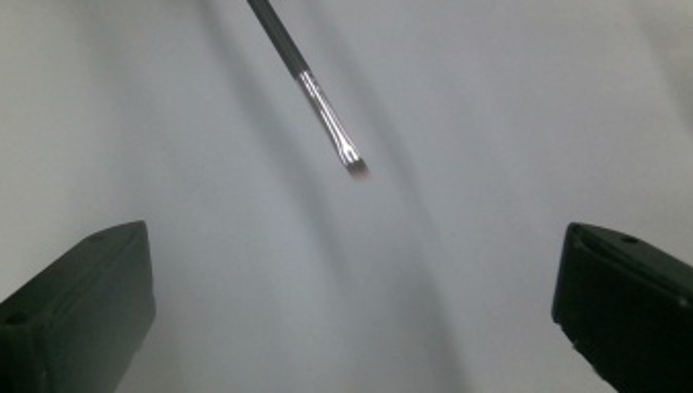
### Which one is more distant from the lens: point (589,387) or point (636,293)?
Point (589,387).

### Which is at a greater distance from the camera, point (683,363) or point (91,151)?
Point (91,151).

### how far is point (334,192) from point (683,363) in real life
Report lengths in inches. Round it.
5 inches.

